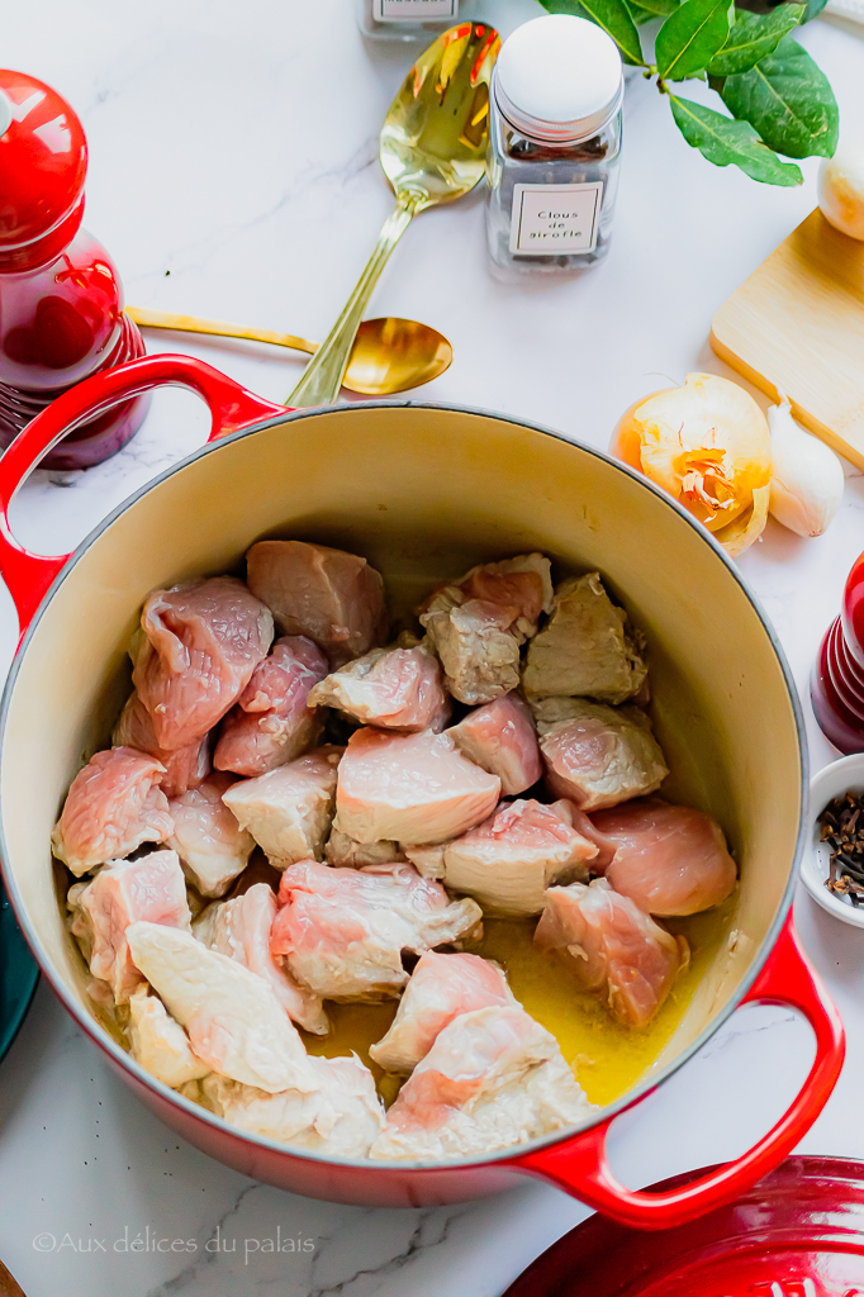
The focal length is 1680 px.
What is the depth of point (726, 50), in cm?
58.9
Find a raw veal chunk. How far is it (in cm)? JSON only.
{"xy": [482, 1091], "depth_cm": 50.5}
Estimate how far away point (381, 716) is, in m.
0.550
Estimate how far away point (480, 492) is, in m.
0.558
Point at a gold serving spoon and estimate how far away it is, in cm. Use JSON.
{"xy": [418, 172], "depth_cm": 62.9}
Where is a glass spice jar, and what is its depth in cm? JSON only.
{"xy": [554, 147], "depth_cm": 57.4}
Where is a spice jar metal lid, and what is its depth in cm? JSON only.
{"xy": [558, 77], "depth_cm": 55.5}
